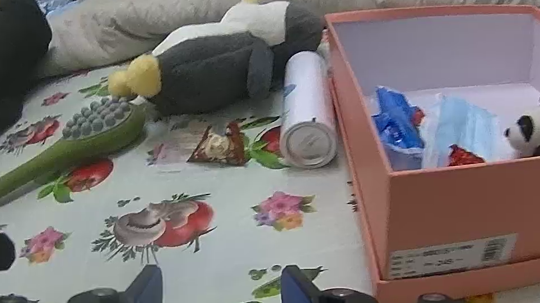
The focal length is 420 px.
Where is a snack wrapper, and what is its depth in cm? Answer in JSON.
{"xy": [220, 148], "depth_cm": 45.1}
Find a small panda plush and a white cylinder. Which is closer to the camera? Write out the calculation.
Small panda plush: pixel (537, 131), depth ≈ 28.2 cm
White cylinder: pixel (305, 121), depth ≈ 39.7 cm
Compare the depths: 28.2 < 39.7
Closer to the camera: small panda plush
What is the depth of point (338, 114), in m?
0.438
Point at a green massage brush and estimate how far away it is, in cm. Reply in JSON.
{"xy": [35, 164], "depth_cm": 50.2}
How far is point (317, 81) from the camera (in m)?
0.467
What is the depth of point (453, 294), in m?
0.252
